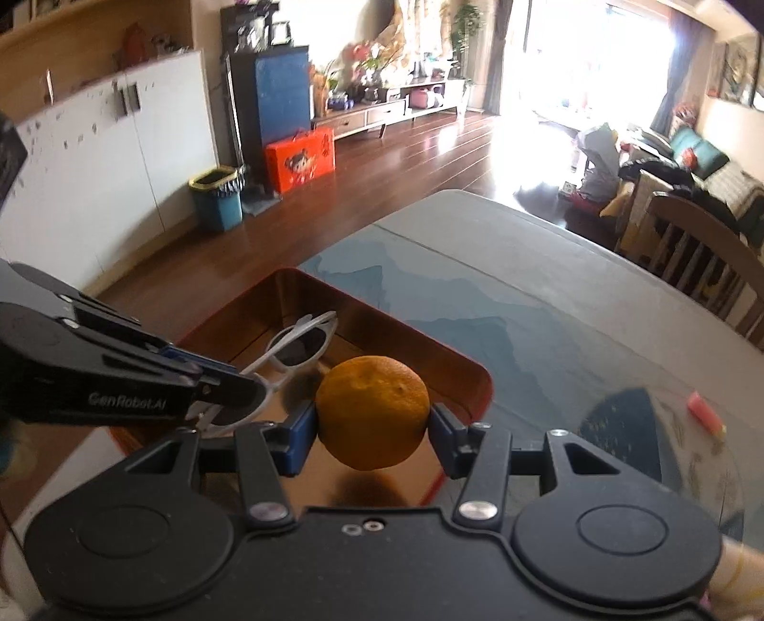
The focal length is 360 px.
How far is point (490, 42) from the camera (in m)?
3.04
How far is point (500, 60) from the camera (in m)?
3.19
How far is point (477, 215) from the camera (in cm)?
45.7
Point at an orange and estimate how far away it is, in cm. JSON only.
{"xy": [372, 404], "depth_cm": 12.4}
